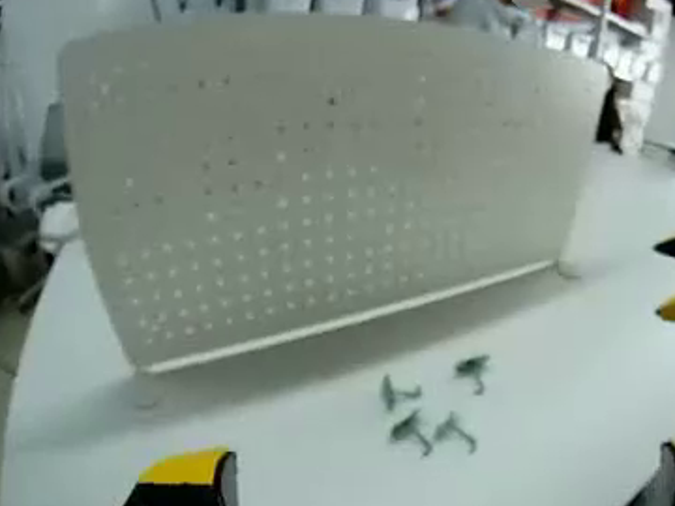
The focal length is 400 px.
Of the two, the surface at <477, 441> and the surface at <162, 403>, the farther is the surface at <162, 403>.
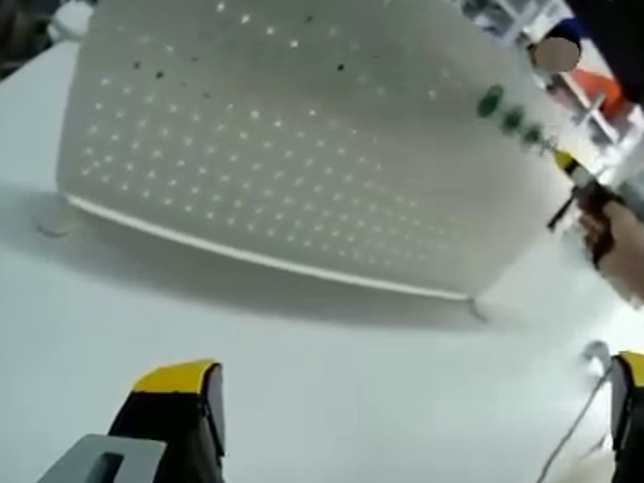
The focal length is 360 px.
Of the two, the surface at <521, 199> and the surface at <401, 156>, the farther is the surface at <521, 199>.
